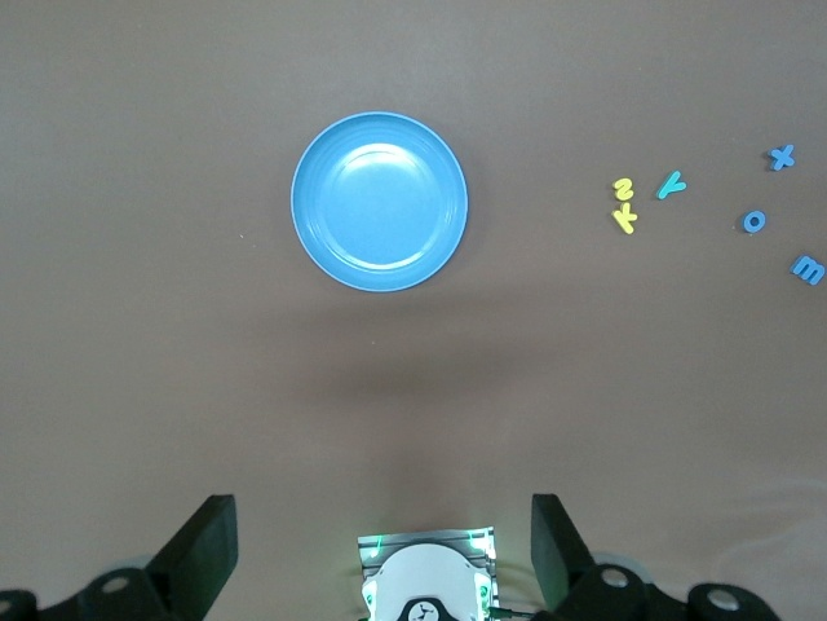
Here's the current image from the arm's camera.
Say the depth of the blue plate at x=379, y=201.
That's 57.8 centimeters.

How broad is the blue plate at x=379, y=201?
20.0 centimeters

